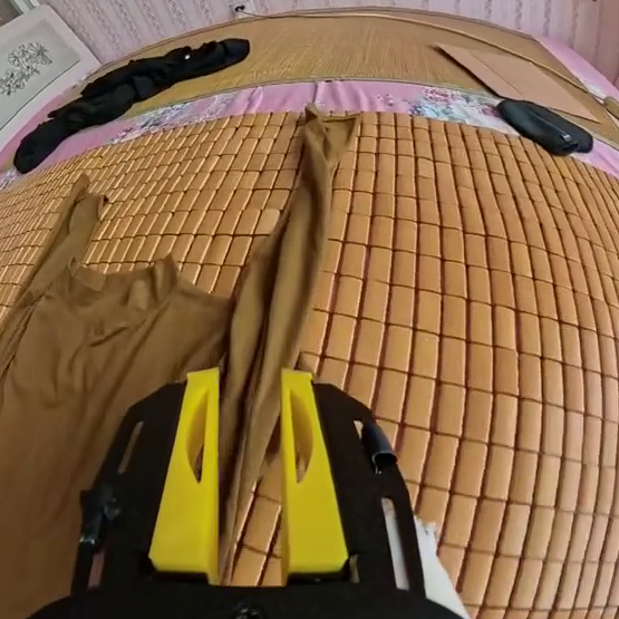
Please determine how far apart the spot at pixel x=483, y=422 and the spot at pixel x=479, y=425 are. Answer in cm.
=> 0.6 centimetres
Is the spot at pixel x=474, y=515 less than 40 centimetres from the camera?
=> yep
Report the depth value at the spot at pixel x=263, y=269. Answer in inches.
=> 14.8 inches
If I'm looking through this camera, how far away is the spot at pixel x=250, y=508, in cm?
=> 24.2 centimetres
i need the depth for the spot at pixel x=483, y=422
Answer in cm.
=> 26.8 centimetres
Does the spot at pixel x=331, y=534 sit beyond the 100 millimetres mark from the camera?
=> nope
